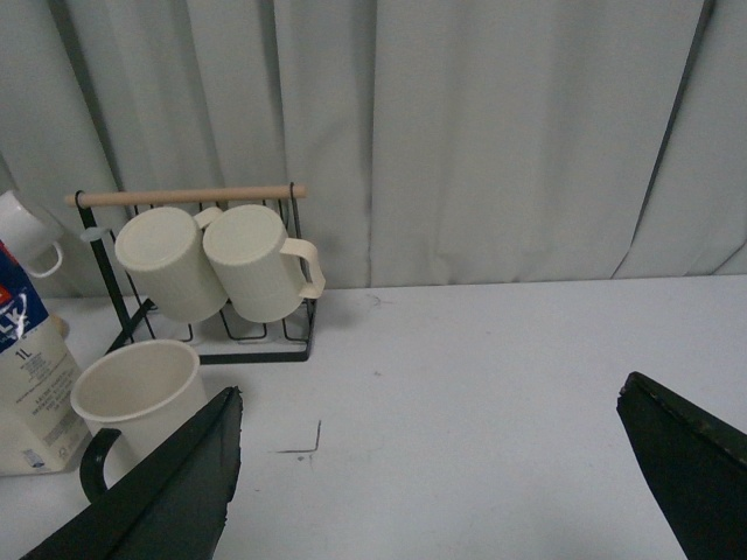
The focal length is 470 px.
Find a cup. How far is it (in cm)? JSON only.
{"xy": [250, 250], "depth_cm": 41.2}
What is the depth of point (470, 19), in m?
0.437
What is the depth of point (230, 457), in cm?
9.1
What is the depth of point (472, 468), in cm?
39.1
